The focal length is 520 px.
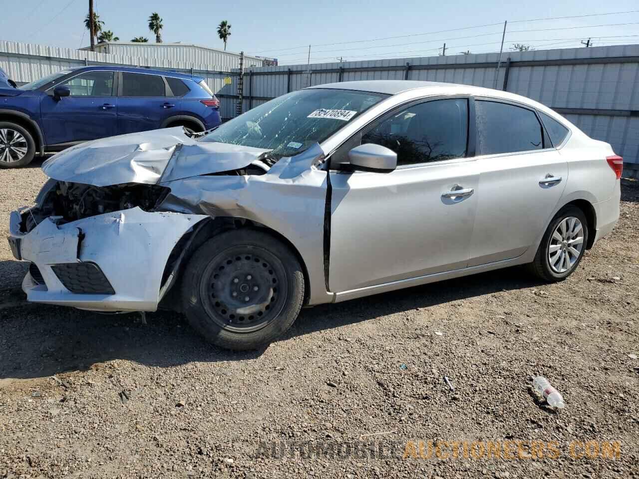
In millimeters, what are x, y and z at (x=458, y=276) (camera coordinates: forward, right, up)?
(4160, 1113, -298)

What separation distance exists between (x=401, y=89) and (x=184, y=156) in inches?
67.9

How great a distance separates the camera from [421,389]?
3.08 meters

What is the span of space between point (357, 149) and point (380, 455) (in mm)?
1838

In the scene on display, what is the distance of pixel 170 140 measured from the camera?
3.82m

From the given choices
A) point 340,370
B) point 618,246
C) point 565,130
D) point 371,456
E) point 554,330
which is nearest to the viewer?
point 371,456

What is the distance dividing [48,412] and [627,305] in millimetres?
4483

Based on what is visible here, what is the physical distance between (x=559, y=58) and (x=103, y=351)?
1148 centimetres

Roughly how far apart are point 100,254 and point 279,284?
1.08 m

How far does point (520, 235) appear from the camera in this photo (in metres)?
4.38

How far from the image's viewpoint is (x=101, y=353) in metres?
3.26

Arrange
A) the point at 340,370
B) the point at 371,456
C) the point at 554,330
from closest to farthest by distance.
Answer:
the point at 371,456 → the point at 340,370 → the point at 554,330

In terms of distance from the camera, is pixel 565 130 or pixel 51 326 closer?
pixel 51 326

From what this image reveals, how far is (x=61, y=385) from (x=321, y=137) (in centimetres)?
221

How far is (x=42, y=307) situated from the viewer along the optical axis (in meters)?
3.79

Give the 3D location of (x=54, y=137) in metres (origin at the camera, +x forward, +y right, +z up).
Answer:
(9.39, -4.79, 1.84)

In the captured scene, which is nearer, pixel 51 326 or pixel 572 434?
pixel 572 434

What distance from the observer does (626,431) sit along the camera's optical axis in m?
2.79

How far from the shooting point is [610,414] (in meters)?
2.94

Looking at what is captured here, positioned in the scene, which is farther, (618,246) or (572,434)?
(618,246)

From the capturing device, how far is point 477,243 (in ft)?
13.5

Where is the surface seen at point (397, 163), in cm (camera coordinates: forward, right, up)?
(365, 55, 53)

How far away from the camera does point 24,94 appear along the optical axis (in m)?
9.11
